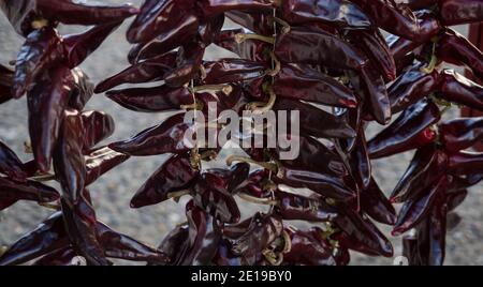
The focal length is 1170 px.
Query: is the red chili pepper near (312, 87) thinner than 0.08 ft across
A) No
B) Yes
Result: A)
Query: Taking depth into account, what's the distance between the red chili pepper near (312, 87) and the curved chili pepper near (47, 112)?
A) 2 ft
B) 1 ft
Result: B)
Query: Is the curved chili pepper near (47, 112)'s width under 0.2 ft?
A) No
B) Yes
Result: B)
